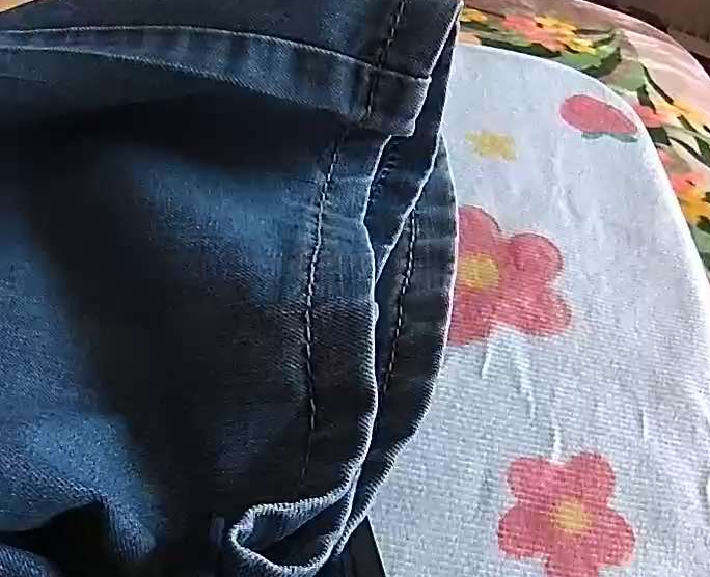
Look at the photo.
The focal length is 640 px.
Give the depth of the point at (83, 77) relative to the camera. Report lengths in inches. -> Roughly 6 inches.
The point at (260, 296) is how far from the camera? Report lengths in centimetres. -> 13 centimetres or so.
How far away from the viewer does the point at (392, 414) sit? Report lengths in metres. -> Roughly 0.13 metres.
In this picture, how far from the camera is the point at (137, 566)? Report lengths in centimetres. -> It's about 11 centimetres away.
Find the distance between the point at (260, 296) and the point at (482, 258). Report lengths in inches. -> They're about 3 inches apart.
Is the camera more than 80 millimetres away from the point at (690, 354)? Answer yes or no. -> Yes.
